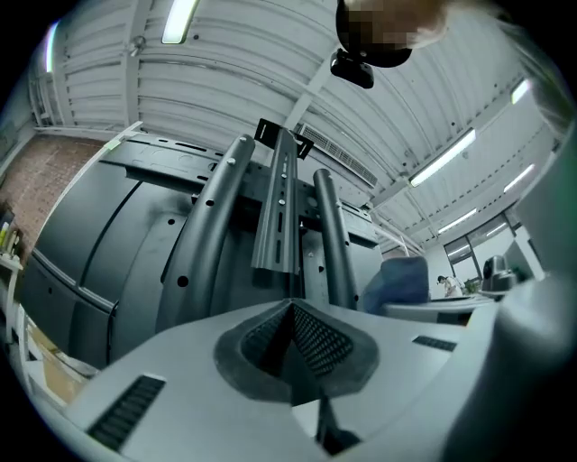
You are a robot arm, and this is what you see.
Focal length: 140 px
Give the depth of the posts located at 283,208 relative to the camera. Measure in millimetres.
The posts located at 283,208 sits about 260mm away.
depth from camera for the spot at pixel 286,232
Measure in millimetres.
Depth: 234mm.
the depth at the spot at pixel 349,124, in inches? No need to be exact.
The camera is 50in from the spot at pixel 349,124.
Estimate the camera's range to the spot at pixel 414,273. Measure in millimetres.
It's roughly 102mm from the lens.
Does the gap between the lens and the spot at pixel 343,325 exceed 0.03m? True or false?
true
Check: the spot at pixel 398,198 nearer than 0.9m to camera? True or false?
false
